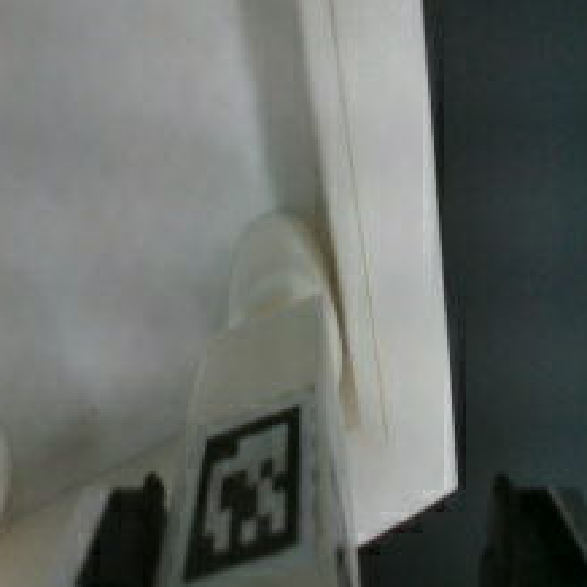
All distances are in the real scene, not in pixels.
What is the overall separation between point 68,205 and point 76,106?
18mm

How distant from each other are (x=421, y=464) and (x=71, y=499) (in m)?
0.121

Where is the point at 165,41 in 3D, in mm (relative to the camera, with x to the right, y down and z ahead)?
(-36, -40, 121)

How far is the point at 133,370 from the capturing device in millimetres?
145

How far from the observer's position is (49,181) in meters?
0.127

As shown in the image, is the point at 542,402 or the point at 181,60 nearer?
the point at 181,60

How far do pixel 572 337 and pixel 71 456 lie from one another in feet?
0.614

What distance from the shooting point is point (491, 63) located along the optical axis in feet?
0.440

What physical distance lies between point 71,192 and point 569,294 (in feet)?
0.568

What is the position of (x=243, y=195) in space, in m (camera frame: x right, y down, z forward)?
(-0.016, -0.017, 0.134)

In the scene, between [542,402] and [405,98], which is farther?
[542,402]

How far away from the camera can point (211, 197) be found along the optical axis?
5.24 inches

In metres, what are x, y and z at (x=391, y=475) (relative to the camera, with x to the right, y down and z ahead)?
(0.031, 0.032, 0.135)

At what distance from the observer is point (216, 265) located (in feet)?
0.455

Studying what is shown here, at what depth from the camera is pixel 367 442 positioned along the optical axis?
13.0 centimetres

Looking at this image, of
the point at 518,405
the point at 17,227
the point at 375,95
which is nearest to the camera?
the point at 375,95

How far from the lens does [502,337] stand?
0.525 ft

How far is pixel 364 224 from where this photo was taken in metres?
0.113

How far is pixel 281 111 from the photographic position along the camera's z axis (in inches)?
5.06

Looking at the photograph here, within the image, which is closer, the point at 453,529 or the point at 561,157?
the point at 561,157

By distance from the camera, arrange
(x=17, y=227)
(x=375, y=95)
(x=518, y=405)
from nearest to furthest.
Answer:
(x=375, y=95), (x=17, y=227), (x=518, y=405)

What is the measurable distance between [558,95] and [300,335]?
0.109m

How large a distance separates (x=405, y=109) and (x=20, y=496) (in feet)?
0.491
